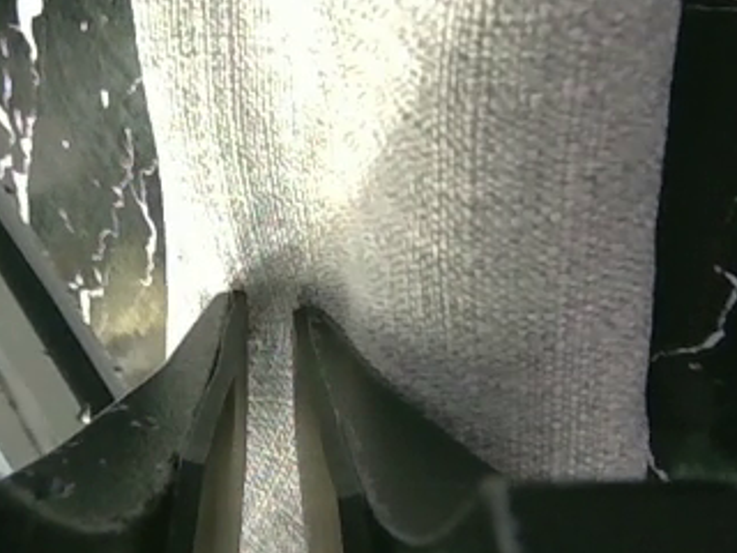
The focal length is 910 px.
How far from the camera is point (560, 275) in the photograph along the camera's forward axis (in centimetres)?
10.6

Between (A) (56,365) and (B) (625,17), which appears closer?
(B) (625,17)

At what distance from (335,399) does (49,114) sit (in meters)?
0.14

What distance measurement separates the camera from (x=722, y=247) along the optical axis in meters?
0.10

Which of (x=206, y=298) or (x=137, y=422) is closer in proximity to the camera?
(x=137, y=422)

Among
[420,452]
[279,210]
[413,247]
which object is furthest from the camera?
[279,210]

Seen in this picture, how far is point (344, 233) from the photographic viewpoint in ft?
0.41

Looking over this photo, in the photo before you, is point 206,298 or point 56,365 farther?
point 56,365

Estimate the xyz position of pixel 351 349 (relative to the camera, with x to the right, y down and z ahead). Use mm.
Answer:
(-3, 9, 120)

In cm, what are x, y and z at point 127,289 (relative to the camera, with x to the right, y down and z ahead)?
(-5.9, 0.3, 21.7)

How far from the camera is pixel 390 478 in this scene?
8.0cm

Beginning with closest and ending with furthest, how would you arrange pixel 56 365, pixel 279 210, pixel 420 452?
pixel 420 452
pixel 279 210
pixel 56 365

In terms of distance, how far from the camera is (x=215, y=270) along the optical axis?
148 millimetres

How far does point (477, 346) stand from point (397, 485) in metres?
0.04

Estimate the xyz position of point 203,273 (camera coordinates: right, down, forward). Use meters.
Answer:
(-0.028, -0.001, 0.150)

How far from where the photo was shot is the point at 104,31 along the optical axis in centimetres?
17.1

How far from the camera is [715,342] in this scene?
104 mm

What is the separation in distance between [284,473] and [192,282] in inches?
1.39

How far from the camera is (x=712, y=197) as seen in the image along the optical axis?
0.316 feet

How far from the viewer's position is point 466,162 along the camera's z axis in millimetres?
102

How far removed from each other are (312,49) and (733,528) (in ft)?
0.31

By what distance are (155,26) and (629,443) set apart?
0.09 metres
